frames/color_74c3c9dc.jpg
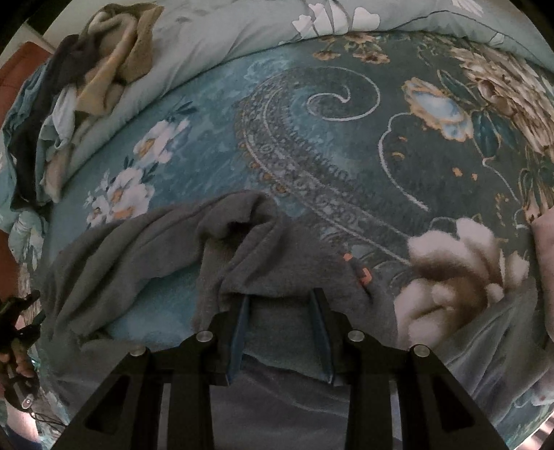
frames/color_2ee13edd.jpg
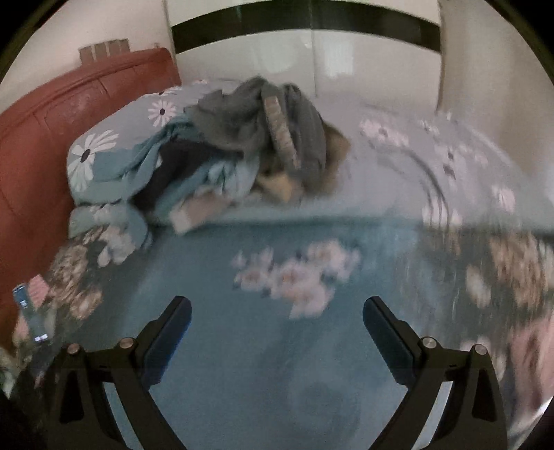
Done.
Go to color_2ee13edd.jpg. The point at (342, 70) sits 110.4 cm from the camera.
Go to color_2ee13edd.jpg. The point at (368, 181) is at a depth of 43.6 cm.
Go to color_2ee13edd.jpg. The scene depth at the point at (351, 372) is 23.5 cm.
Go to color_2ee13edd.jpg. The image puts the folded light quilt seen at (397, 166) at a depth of 46.4 cm.
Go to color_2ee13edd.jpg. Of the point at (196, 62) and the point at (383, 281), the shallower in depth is the point at (383, 281).
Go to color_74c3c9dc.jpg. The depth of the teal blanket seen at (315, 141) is 17.9 cm.
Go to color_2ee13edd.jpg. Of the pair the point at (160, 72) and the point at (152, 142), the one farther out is the point at (160, 72).
